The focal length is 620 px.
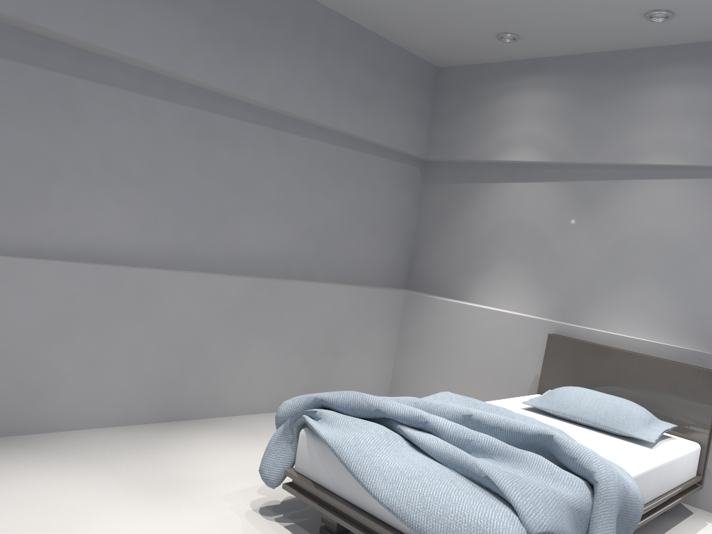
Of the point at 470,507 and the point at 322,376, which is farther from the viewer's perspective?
the point at 322,376

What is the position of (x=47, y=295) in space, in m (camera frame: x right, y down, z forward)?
(-1.57, 0.15, 3.13)

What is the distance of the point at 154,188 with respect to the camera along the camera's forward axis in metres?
3.55

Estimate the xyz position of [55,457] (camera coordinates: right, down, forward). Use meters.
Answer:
(-1.43, 0.91, 2.93)

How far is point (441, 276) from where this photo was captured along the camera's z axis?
5.03m

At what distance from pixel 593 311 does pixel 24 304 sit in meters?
3.41

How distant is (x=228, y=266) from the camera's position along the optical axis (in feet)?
13.1

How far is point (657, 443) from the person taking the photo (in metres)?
3.24

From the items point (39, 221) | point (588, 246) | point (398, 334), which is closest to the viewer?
point (39, 221)

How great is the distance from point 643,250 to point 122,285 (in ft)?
10.4

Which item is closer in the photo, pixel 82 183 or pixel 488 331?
pixel 82 183

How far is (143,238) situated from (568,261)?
280 cm

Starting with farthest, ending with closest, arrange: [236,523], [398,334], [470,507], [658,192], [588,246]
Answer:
[398,334] → [588,246] → [658,192] → [236,523] → [470,507]

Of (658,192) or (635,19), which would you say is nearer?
(635,19)

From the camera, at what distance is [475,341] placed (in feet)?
14.8

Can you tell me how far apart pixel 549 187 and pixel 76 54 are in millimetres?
3136

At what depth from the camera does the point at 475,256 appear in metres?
4.81

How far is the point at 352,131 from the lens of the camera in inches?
175

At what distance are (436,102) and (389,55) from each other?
0.65 metres

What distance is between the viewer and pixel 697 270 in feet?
12.2

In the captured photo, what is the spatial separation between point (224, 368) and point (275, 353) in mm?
386

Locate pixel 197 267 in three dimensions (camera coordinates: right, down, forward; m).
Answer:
(-0.98, 0.00, 3.82)

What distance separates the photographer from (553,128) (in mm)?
4351
